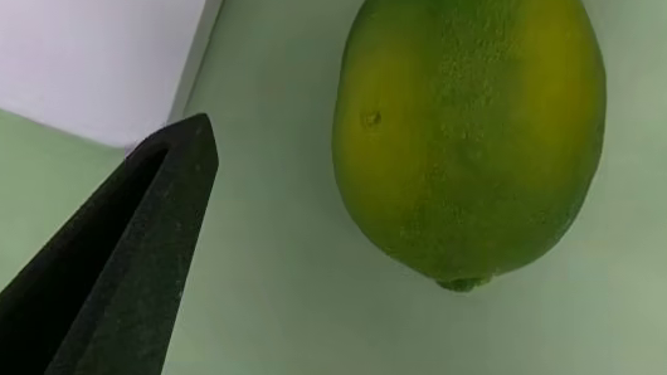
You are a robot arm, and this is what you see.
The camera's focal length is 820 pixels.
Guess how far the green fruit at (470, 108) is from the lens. approximately 16.3 cm
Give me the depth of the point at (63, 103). approximately 21.0 cm
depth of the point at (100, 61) approximately 20.6 cm
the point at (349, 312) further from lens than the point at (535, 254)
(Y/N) Y
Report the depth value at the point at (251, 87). approximately 23.1 cm
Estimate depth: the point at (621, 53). approximately 22.0 cm
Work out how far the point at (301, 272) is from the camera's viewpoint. approximately 23.2 cm
